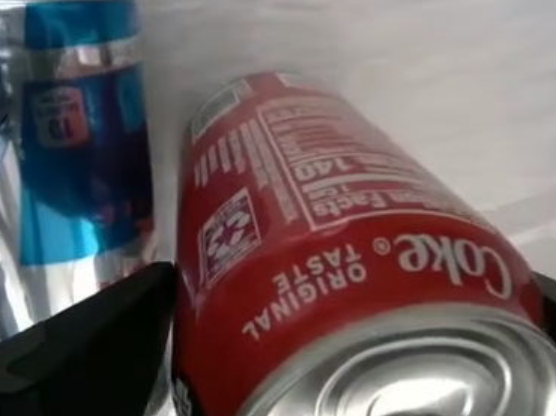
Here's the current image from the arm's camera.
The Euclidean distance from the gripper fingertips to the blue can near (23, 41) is 8.3 cm.
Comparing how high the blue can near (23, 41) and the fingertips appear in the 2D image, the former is higher.
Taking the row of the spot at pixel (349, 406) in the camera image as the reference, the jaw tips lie above it.
